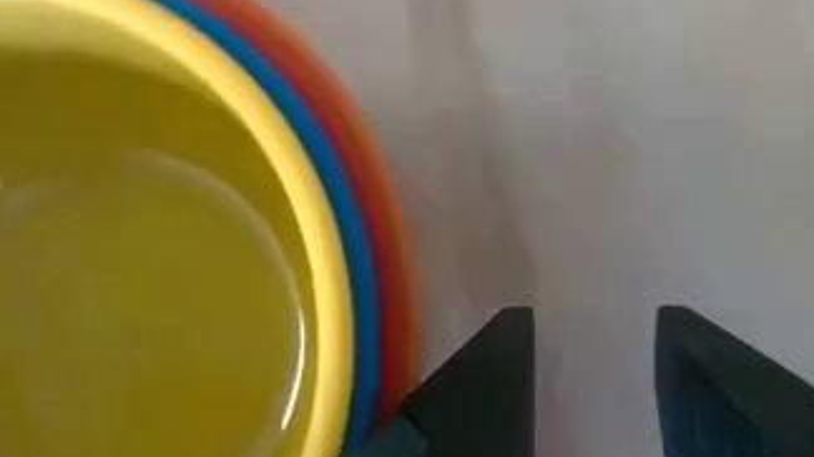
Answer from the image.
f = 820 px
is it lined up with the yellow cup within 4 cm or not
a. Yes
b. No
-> b.
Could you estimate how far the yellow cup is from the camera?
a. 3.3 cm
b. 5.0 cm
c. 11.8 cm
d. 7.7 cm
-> c.
